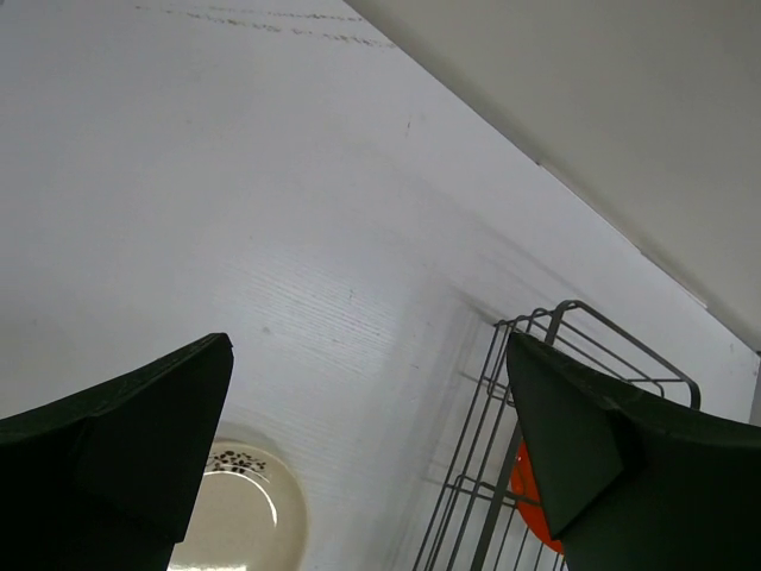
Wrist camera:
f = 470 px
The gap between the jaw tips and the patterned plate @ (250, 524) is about 29 centimeters.
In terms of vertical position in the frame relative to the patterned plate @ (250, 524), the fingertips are further up.
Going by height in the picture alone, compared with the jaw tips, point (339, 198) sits higher.
